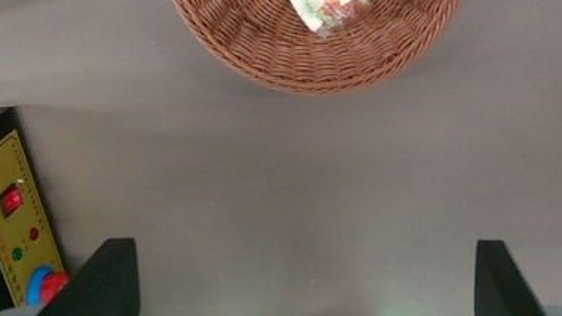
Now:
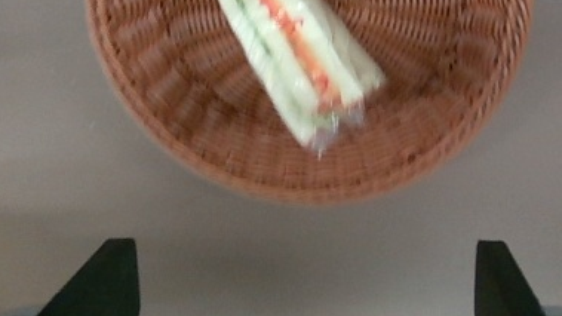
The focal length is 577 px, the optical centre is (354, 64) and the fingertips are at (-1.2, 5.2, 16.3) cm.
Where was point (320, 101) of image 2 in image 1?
[325, 2]
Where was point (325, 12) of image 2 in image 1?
out of view
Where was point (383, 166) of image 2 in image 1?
[368, 66]
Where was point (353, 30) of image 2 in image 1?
out of view
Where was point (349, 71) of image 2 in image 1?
out of view
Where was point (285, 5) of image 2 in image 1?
out of view
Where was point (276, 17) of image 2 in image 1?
out of view
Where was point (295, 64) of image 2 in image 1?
out of view
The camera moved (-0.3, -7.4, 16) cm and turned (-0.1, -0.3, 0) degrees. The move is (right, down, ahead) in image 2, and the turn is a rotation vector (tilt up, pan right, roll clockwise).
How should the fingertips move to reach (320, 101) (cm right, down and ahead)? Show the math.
In image 1: (325, 2)
Lens distortion: small
With the camera's turn undone = (325, 2) rotated by (0.1, 0.3, 0) degrees = (328, 1)
Shift in y = 1 - 101 = -100 px
Pixels from centre = 1 - 64 = -63 px
Depth = (focal length * move down - pixels from centre * move ahead) / shift = (577 * (-7.4) - (-63) * 16) / (-100) = (-4269.8 - (-1008)) / (-100) = -3261.8 / (-100) = 32.6 cm
Right of the camera = (x - centre x) * depth / focal length = (320 - 354) * 32.6 / 577 = -1.9 cm
Down from the camera = (y - centre y) * depth / focal length = (101 - 64) * 32.6 / 577 = 2.1 cm
From the fingertips = (right, down, depth) - fingertips = (-1.9, 2.1, 32.6) - (-1.2, 5.2, 16.3) = (-0.7, -3.1, 16.3) cm
Would the fingertips close on that exact spot? no
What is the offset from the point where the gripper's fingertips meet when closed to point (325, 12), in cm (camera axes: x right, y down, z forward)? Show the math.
In image 1: out of view, so can't triangulate
Estimated depth ≈ 35.5 cm
Right of the camera = (x - centre x) * depth / focal length = (325 - 354) * 35.5 / 577 = -1.8 cm
Down from the camera = (y - centre y) * depth / focal length = (12 - 64) * 35.5 / 577 = -3.2 cm
From the fingertips = (right, down, depth) - fingertips = (-1.8, -3.2, 35.5) - (-1.2, 5.2, 16.3) = (-0.6, -8.4, 19.2) cm
Would the fingertips close on that exact spot? no
